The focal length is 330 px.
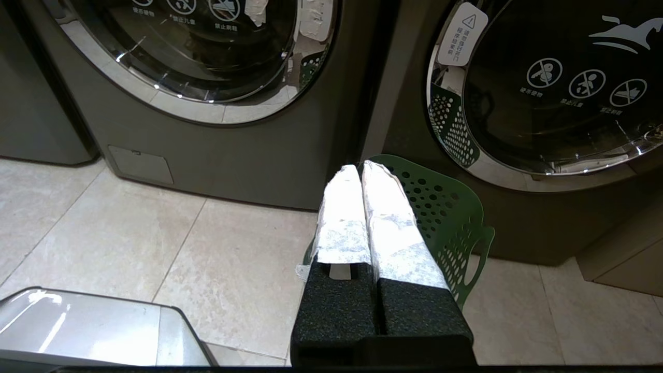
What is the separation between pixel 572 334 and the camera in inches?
32.84

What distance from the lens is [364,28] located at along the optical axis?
59.5 centimetres

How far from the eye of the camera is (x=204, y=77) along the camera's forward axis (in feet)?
2.27

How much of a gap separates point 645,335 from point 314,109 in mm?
1004

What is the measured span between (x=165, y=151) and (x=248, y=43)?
394 mm

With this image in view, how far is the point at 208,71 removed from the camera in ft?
2.23

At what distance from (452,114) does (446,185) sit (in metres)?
0.17

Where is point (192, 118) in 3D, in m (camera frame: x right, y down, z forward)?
(-0.309, -0.148, 0.746)

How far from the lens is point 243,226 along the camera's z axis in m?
0.95

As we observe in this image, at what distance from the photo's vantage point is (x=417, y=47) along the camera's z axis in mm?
572

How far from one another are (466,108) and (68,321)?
0.73 m

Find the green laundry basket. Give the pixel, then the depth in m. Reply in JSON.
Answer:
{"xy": [445, 217], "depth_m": 0.775}

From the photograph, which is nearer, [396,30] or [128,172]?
[396,30]

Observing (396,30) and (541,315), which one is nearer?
(396,30)

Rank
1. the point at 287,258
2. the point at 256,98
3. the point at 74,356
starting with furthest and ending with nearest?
the point at 287,258 → the point at 256,98 → the point at 74,356

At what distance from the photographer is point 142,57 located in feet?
2.22

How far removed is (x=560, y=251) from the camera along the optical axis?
2.963 ft

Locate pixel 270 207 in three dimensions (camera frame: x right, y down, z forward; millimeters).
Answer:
(-183, 66, 996)
